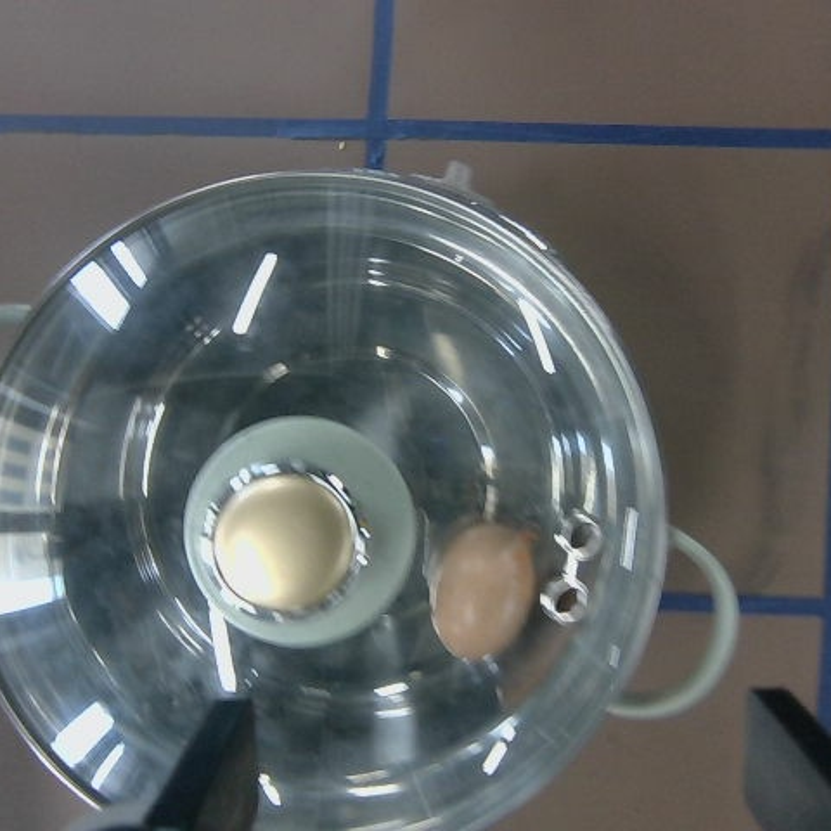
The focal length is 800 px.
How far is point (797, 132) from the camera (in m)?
0.399
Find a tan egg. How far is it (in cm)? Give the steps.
Pixel: (485, 580)
Edge pixels: (431, 591), (534, 591)
Span in pixels = 534 - 431 = 103 px
Physical span ≈ 3.9 cm
Distance = focal length · physical span / span in pixels = 800 · 3.9 / 103 = 30.3 cm
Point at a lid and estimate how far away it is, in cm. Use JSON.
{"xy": [312, 454], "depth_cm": 23.1}
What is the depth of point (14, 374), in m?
0.278
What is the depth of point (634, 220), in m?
0.402
